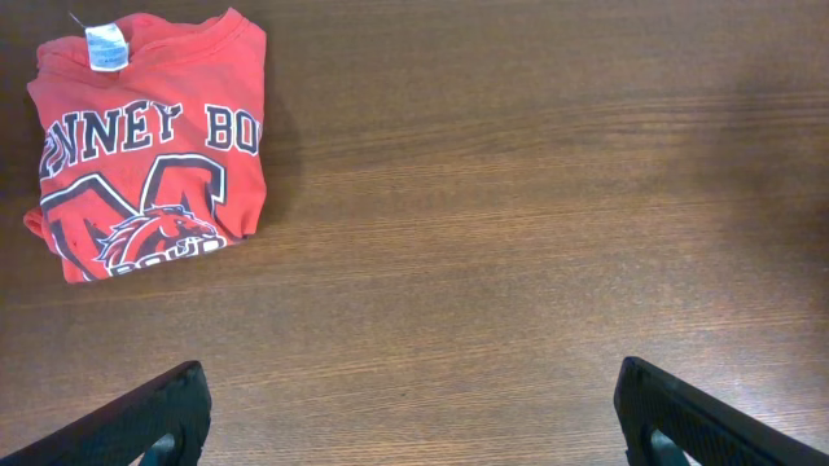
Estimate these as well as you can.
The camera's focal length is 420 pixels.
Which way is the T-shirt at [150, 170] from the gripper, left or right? left
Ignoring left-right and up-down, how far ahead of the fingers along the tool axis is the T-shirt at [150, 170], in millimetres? 215
